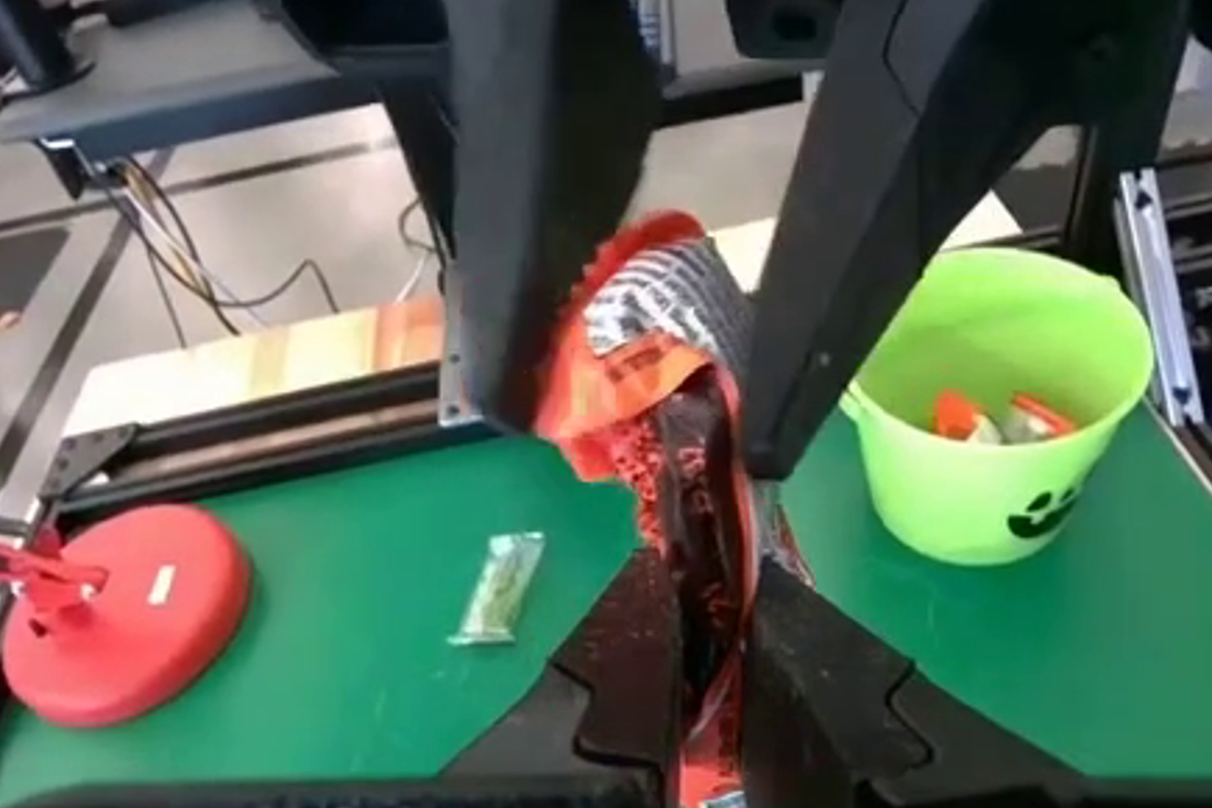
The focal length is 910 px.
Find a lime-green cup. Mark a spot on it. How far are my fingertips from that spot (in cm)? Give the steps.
Where the fingertips would meet: pixel (707, 593), depth ~ 11.0 cm
Lime-green cup: pixel (1015, 324), depth ~ 50.8 cm
Forward = object depth - fingertip depth = 50.8 - 11.0 = 39.8 cm
Right of the fingertips ~ 21.1 cm
Down from the fingertips ~ -8.2 cm
Straight-line distance = sqrt(forward**2 + right**2 + down**2) = sqrt(39.8**2 + 21.1**2 + (-8.2)**2) = 45.8 cm
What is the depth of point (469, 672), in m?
0.502
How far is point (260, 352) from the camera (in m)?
0.732
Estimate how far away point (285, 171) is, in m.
2.833
